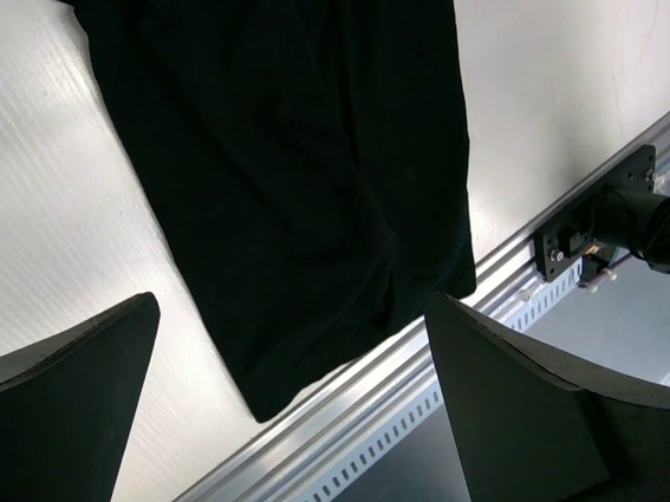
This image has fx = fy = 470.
1. During a left-to-right gripper sweep in the camera's view, is the rail seen at column 388, row 412 reached after or before the gripper's present spot?
after
2. On a round trip from its current spot to the rail seen at column 388, row 412 and back, does the gripper's outbound leg head left in the camera view?
no
